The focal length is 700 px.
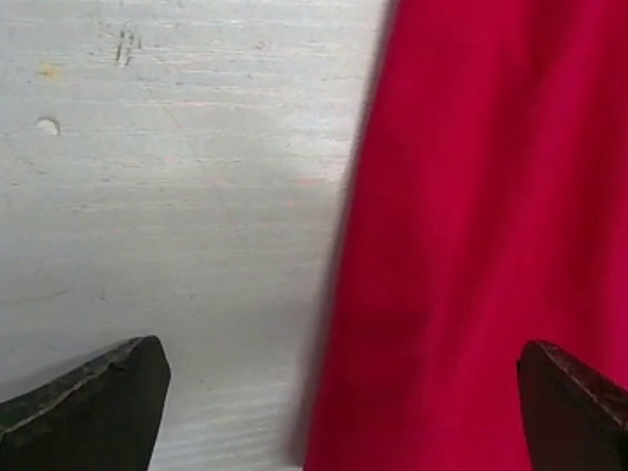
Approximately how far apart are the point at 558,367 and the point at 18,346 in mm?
105

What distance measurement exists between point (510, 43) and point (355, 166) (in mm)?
45

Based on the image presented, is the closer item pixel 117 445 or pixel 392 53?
pixel 117 445

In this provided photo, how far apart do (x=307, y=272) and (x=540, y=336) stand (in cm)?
7.4

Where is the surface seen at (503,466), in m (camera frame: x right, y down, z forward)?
(0.057, 0.069, 0.200)

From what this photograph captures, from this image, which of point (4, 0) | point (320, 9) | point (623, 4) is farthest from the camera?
point (623, 4)

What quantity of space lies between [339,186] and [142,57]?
1.97 inches

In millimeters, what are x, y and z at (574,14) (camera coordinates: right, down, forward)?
(60, -51, 159)

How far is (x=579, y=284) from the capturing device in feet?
0.62

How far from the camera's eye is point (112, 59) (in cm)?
13.2

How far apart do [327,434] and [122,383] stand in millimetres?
60

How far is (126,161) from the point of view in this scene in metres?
0.14

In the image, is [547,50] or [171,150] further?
[547,50]

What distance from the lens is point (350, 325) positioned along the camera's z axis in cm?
16.5

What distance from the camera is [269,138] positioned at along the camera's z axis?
0.15m

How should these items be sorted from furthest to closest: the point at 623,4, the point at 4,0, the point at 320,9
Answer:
the point at 623,4
the point at 320,9
the point at 4,0

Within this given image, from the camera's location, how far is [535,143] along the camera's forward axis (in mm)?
168

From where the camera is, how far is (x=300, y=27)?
0.14 metres

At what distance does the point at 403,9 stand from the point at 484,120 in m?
0.03

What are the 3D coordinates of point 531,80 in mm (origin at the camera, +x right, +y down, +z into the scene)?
(52, -37, 162)

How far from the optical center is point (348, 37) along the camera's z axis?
5.80 inches

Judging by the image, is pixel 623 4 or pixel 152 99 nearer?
pixel 152 99

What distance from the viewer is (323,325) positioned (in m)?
0.17
